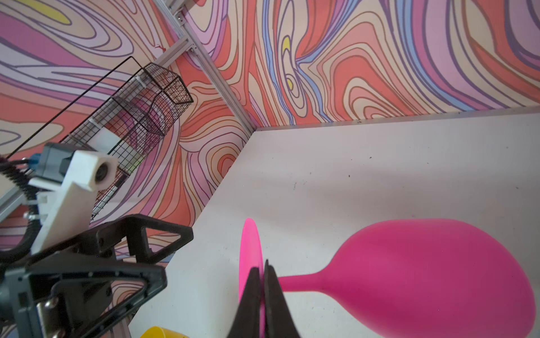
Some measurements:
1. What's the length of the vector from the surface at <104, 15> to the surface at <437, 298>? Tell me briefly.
Just about 761 mm.
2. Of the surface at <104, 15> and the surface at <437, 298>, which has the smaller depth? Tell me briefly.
Should be the surface at <437, 298>.
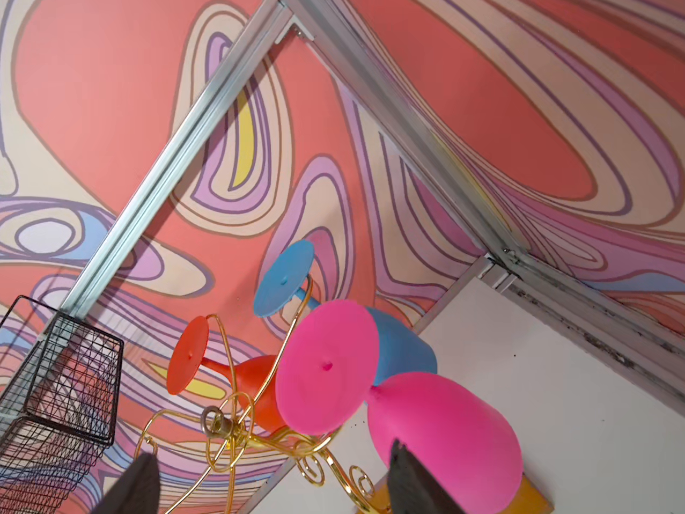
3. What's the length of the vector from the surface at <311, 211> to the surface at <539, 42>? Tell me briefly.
Just about 321 mm.
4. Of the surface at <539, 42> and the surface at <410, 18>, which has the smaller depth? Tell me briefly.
Should be the surface at <539, 42>.
